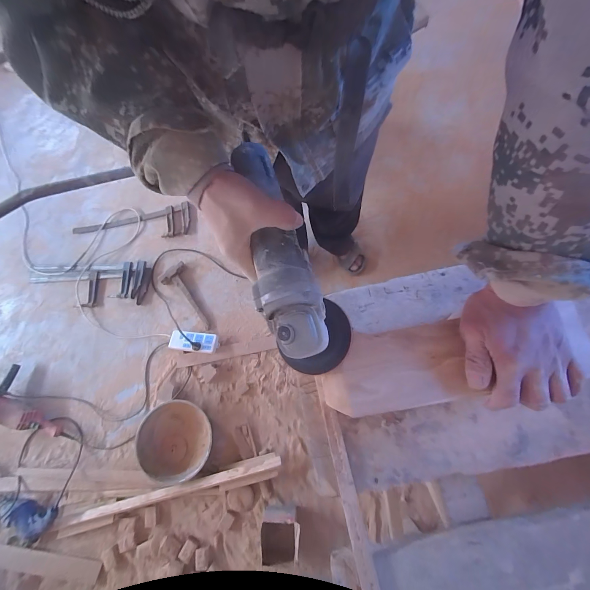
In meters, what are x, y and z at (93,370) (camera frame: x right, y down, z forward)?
(-0.843, 0.316, 1.176)

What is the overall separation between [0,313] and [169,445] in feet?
3.294

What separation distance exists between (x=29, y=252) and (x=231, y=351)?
112.3cm

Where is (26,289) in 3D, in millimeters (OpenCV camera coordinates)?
(-1236, -27, 1295)

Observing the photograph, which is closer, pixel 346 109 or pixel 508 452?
pixel 346 109

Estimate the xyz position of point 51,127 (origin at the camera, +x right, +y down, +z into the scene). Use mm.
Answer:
(-1266, -873, 1464)

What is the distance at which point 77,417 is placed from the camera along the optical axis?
1121 millimetres

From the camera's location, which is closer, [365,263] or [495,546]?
[495,546]

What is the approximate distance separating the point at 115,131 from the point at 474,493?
26.28 inches

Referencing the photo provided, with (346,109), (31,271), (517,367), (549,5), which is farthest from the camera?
(31,271)

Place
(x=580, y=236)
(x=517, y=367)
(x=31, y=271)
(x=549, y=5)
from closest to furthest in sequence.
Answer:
1. (x=549, y=5)
2. (x=580, y=236)
3. (x=517, y=367)
4. (x=31, y=271)

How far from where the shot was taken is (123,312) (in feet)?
3.999

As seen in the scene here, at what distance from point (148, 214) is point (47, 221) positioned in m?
0.508

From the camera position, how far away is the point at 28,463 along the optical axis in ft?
3.499

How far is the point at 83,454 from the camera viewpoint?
106.6 centimetres

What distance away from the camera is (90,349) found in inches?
46.99

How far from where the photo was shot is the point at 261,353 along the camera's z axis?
113.5cm

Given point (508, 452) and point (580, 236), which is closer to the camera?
point (580, 236)

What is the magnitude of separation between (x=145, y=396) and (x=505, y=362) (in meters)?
1.213

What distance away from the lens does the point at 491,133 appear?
4.084 feet

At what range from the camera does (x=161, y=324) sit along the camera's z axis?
1211 mm

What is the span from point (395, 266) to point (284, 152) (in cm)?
90.0

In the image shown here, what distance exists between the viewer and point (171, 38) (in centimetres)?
29.5
